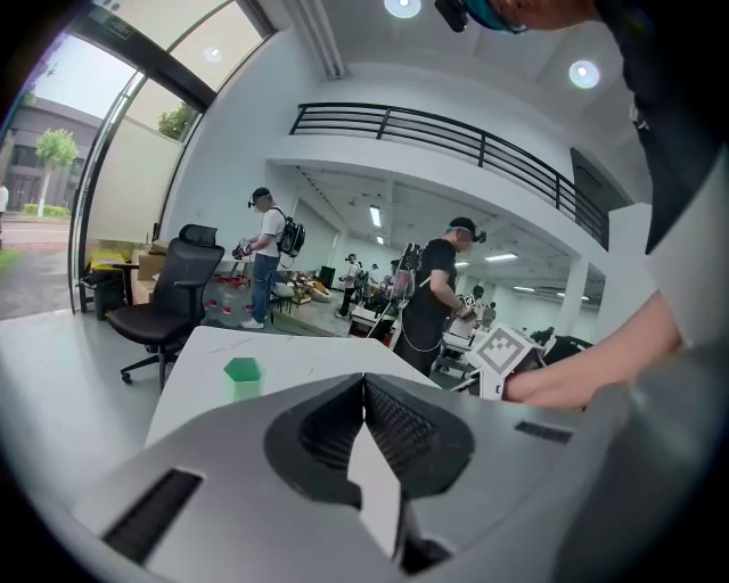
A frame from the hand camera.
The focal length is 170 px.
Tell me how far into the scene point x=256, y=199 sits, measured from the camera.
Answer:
5.2 ft.
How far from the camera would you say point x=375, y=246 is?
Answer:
16.0 ft.
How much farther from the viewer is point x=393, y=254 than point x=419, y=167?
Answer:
10.1 ft.
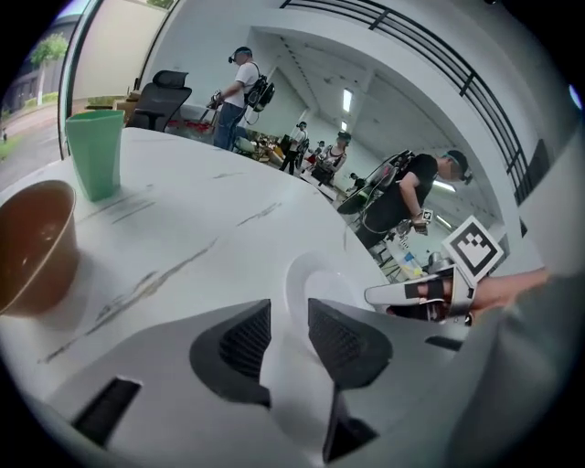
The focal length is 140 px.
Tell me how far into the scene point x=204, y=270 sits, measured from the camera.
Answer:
0.4 ft.
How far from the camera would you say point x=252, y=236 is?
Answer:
0.6 ft.
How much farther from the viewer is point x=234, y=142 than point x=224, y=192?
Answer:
7.5 ft.
